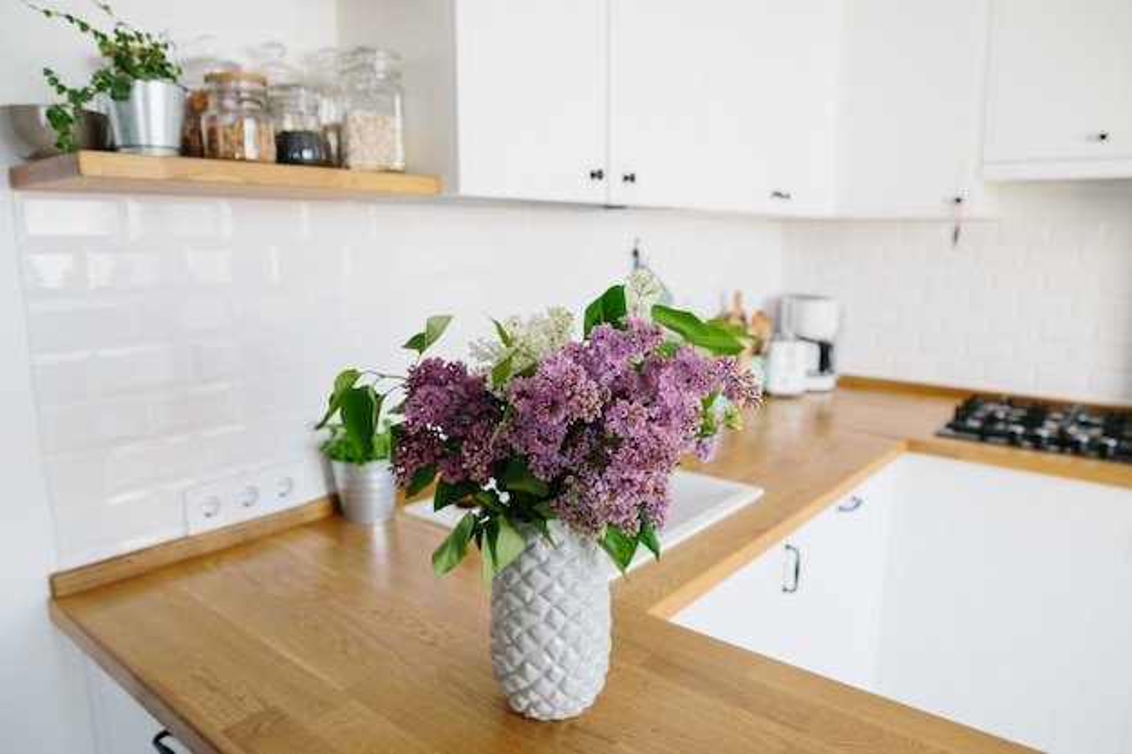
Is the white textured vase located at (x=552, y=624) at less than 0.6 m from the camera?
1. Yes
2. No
2
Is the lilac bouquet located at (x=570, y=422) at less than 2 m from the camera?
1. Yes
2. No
1
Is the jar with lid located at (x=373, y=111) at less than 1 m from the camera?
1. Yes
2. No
2
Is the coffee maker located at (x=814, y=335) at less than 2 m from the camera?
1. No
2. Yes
1
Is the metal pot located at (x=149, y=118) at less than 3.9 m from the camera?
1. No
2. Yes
2
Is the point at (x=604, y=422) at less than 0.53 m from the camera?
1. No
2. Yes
1
